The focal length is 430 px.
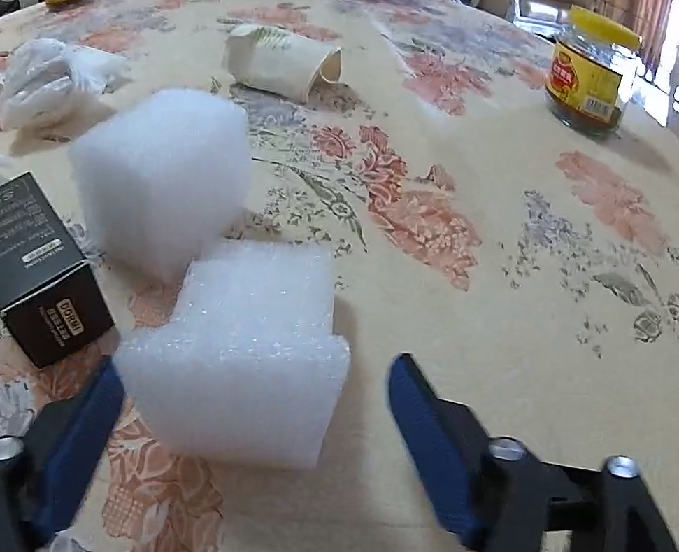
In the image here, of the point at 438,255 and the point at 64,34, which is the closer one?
the point at 438,255

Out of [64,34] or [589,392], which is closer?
[589,392]

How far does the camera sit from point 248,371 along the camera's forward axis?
87 millimetres

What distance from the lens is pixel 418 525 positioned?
12.2 cm

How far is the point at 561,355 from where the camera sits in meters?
0.174

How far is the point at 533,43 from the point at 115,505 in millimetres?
737

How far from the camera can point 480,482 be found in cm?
7.5

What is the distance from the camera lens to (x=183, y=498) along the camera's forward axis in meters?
0.117

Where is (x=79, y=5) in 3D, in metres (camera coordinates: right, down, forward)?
(-0.452, -0.500, 0.566)

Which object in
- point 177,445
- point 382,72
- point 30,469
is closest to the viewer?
point 30,469

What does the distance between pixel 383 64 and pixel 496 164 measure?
17.9cm

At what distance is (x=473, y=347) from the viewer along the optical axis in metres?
0.173

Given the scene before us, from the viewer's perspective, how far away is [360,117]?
297 mm

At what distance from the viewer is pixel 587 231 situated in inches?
9.38

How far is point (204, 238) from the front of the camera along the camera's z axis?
183 mm

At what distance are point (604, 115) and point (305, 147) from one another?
283 millimetres

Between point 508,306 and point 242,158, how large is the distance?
139 millimetres

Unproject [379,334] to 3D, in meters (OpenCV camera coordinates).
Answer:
(0.016, 0.023, 0.172)

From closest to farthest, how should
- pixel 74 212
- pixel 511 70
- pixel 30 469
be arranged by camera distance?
1. pixel 30 469
2. pixel 74 212
3. pixel 511 70

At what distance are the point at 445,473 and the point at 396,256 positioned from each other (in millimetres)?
131

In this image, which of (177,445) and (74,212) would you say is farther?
(74,212)

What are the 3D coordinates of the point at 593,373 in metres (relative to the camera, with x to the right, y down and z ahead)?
(0.117, 0.044, 0.169)

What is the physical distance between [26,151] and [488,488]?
32.3 cm
